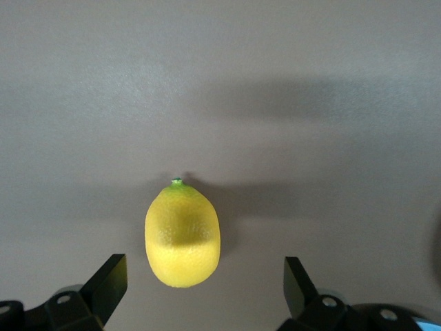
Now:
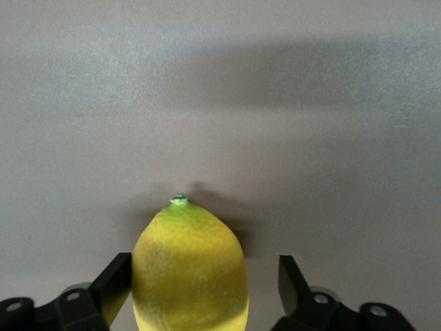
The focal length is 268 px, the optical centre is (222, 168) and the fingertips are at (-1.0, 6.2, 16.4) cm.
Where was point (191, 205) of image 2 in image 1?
[184, 184]
